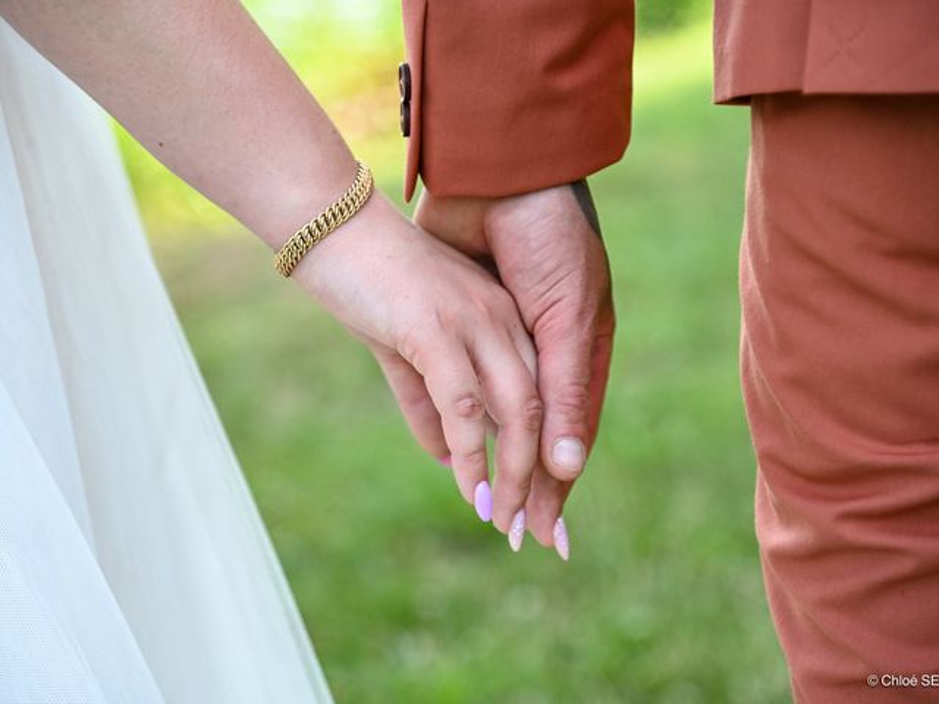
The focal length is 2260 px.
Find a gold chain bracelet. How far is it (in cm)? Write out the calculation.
Position in the image: (324, 222)
Opposite edges: (276, 269), (371, 178)
Size in pixels = sqrt((371 - 276)^2 + (269 - 178)^2) = 132 px
Actual size ≈ 5.7 cm
Depth = focal length * actual size / size in pixels = 2260 * 5.7 / 132 = 97.6 cm
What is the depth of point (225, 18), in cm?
94.6
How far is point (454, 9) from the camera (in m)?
1.00
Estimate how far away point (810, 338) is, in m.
0.89
